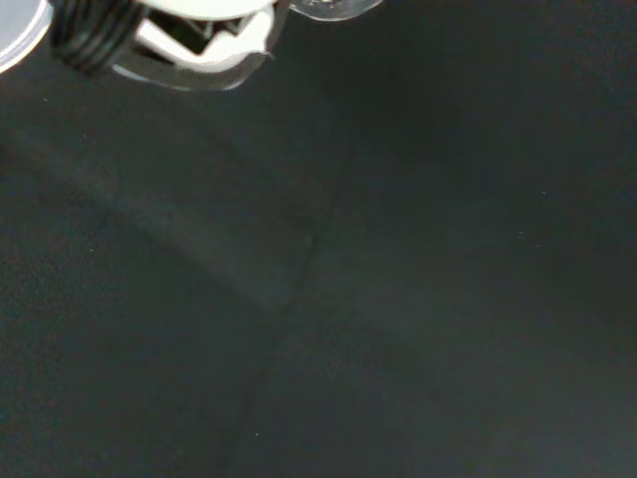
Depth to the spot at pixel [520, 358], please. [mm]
Looks like 495 mm.
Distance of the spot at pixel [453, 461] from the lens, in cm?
It's 43.2 cm away.
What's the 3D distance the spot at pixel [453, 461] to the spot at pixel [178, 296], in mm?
Estimated: 231 mm.
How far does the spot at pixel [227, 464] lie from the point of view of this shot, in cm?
It's 34.0 cm away.
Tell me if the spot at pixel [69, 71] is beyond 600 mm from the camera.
Nope
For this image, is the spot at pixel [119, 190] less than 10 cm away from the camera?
Nope
